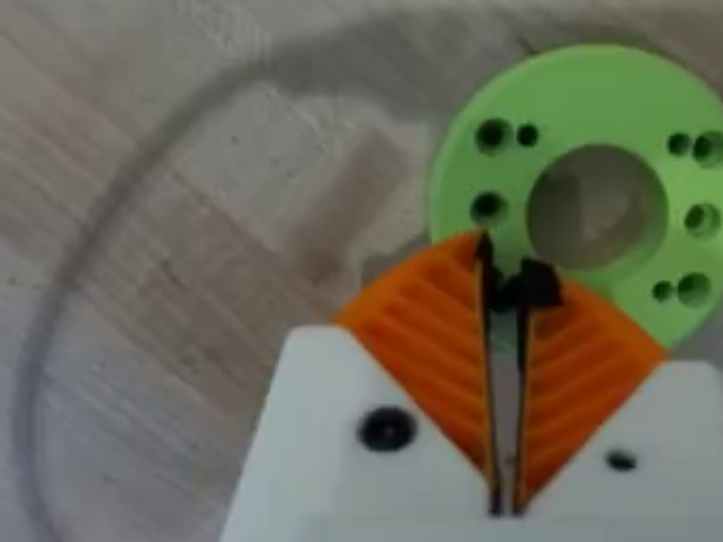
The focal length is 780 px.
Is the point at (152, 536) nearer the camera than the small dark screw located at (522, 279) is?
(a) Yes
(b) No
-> b
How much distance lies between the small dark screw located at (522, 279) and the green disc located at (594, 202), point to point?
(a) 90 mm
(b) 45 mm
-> b
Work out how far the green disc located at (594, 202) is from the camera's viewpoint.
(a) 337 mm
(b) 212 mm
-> b
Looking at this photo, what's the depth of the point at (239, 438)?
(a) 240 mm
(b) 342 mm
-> a
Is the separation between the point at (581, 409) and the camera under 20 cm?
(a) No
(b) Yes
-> b
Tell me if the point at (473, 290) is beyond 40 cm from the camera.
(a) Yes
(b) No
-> b
